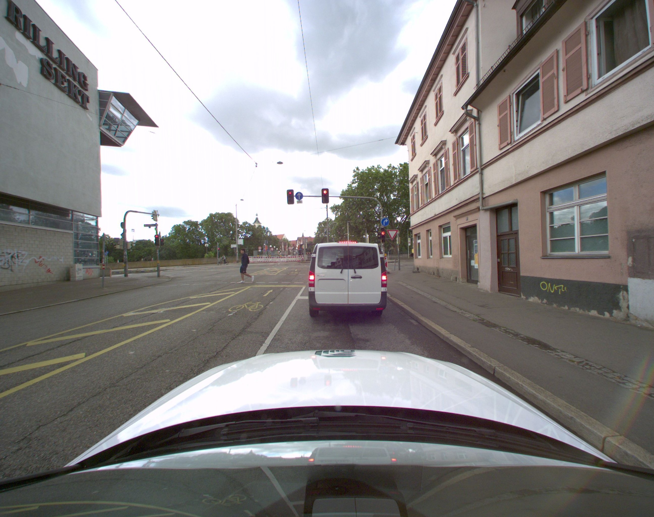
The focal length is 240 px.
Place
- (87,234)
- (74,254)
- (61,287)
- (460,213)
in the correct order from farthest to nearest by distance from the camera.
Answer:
1. (87,234)
2. (74,254)
3. (61,287)
4. (460,213)

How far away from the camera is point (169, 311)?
6.93 m

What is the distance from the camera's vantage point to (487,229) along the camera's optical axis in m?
9.11

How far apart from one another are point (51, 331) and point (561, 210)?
1241cm

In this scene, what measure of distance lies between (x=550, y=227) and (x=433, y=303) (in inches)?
151

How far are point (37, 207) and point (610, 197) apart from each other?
989 inches

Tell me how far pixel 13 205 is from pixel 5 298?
6085 mm

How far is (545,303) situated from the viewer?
265 inches

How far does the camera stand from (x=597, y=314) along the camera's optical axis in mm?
5443

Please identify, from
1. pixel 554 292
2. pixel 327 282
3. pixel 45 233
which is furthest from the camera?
pixel 45 233

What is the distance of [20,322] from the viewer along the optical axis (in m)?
6.38

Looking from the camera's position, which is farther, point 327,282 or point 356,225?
point 356,225

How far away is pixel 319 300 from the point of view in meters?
5.59

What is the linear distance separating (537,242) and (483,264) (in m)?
2.59

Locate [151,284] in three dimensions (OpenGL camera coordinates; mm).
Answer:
(-11024, -1635, -14960)

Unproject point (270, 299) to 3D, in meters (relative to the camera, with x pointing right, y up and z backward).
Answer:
(-2.17, -1.46, -8.63)

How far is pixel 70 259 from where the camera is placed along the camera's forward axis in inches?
655

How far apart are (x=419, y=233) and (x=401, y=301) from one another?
1203 cm

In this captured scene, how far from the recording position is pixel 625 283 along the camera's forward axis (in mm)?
4889

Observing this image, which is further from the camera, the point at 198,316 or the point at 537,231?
the point at 537,231

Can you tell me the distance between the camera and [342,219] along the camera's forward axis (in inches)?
1726

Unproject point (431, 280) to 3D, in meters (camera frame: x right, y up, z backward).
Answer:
(5.27, -1.20, -12.90)

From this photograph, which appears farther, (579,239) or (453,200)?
(453,200)
